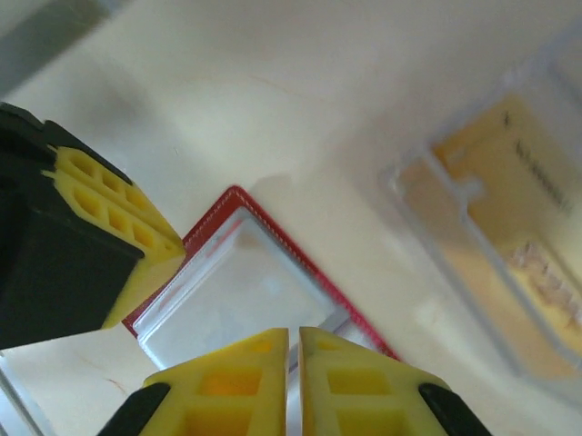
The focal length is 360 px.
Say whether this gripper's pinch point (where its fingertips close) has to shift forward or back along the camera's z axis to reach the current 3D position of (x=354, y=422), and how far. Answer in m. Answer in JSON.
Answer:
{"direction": "back", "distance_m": 0.035}

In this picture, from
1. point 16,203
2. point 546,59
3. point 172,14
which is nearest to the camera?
point 16,203

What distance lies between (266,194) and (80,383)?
171 mm

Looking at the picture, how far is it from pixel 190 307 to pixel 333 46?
140 mm

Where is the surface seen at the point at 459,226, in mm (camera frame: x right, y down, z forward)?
(70, 4, 147)

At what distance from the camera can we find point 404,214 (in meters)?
0.15

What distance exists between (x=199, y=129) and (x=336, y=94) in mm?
70

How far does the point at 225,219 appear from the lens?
0.573 feet

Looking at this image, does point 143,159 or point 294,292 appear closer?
point 294,292

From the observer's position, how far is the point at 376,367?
0.229ft

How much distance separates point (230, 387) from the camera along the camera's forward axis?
72 millimetres

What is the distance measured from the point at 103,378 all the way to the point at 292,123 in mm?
186

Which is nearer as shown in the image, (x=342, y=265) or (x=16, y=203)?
(x=16, y=203)

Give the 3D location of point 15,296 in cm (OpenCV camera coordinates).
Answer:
(-7.9, 2.3, 10.2)

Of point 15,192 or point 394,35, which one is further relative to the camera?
point 394,35

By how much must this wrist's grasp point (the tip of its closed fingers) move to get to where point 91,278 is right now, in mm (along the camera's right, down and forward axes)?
(-64, -14, 18)

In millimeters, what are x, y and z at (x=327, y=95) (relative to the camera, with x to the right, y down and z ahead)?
(17, -54, 159)

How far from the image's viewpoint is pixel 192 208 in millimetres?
184

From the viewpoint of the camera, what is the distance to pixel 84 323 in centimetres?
12.3

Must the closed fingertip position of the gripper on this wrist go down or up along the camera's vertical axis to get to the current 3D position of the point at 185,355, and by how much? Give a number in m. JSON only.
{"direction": "down", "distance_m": 0.036}

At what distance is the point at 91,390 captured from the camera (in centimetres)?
21.7

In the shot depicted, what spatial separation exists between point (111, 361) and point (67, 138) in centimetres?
13.8

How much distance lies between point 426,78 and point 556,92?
47 mm

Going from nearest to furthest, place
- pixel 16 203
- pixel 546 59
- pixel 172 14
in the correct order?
pixel 16 203, pixel 546 59, pixel 172 14

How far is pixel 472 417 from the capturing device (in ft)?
0.18

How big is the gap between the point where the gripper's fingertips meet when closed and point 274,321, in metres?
0.07

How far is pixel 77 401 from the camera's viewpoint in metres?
0.22
